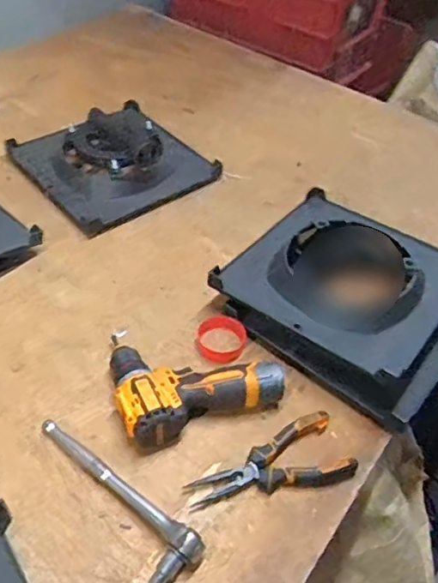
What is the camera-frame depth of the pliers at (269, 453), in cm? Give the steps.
Opposite edges: (190, 509), (351, 457)
True span parallel to the image plane ≈ 20.6 cm
Span in the image = √((351 - 190)² + (509 - 457)²) = 169 px
Focal length ≈ 570 px
Depth = focal length · true span / span in the image = 570 · 20.6 / 169 = 69.5 cm
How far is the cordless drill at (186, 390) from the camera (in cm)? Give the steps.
Opposite edges: (108, 363), (284, 393)
True span parallel to the image plane ≈ 23.9 cm
Span in the image = √((284 - 108)² + (393 - 363)²) = 179 px
Depth = focal length · true span / span in the image = 570 · 23.9 / 179 = 76.1 cm
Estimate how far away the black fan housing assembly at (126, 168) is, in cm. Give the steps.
Opposite edges: (4, 142), (221, 173)
True span parallel to the image plane ≈ 41.1 cm
Span in the image = √((221 - 4)² + (173 - 142)²) = 219 px
Depth = focal length · true span / span in the image = 570 · 41.1 / 219 = 107.0 cm
